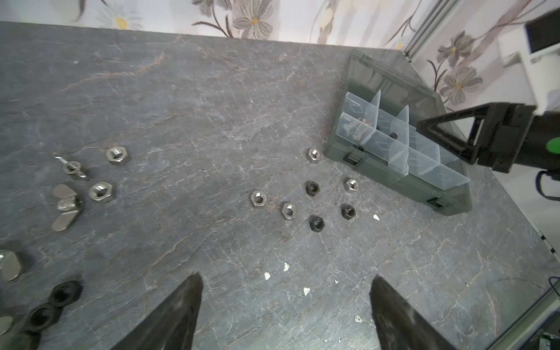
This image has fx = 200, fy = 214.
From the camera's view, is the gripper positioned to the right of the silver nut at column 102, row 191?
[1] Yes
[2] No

1

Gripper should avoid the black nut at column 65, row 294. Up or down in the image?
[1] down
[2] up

2

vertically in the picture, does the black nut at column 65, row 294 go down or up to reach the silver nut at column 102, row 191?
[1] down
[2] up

2

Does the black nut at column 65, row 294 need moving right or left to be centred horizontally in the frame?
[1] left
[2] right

2

